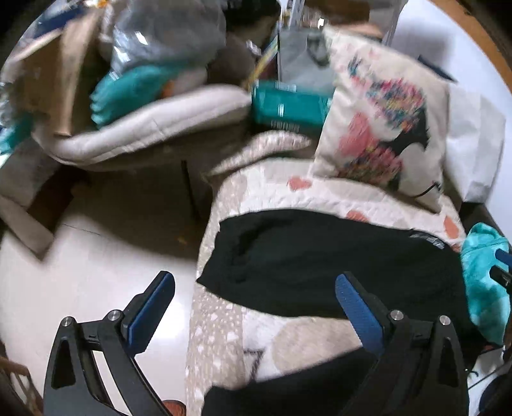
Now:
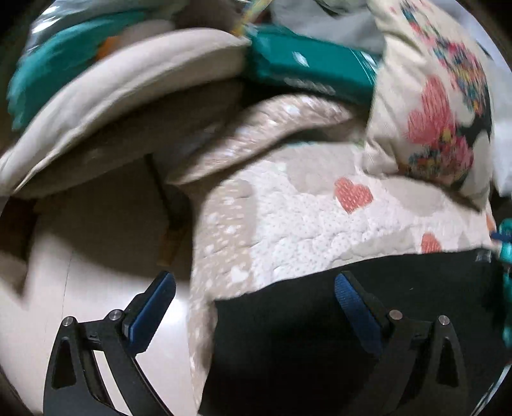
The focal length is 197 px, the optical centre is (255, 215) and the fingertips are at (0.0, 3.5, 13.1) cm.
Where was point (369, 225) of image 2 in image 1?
[305, 197]
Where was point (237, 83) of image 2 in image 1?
[244, 122]
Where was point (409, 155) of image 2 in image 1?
[343, 163]
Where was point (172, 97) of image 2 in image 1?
[205, 131]
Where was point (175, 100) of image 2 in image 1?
[209, 132]
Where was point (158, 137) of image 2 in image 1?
[193, 151]
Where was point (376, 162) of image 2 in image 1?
[319, 168]
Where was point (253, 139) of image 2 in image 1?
[249, 154]
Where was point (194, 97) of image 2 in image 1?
[219, 130]
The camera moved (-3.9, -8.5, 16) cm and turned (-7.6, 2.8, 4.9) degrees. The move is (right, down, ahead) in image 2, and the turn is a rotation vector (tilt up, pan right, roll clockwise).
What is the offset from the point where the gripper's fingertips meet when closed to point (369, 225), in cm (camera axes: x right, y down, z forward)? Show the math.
Same point in image 1: (305, 197)
Lens distortion: too large to triangulate
Depth ≈ 15.4 cm
Right of the camera ≈ 10.2 cm
Down from the camera ≈ 0.9 cm
Offset = (right, down, depth) - fingertips = (10.2, 0.9, 15.4) - (0.0, 3.5, 13.1) = (10.2, -2.6, 2.3) cm
Between the fingers? no
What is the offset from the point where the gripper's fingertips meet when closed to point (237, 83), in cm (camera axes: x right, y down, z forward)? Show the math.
Same point in image 1: (244, 122)
Lens distortion: too large to triangulate
Depth ≈ 18.0 cm
Right of the camera ≈ -2.0 cm
Down from the camera ≈ -14.5 cm
Offset = (right, down, depth) - fingertips = (-2.0, -14.5, 18.0) - (0.0, 3.5, 13.1) = (-2.0, -18.0, 4.9) cm
Between the fingers? no
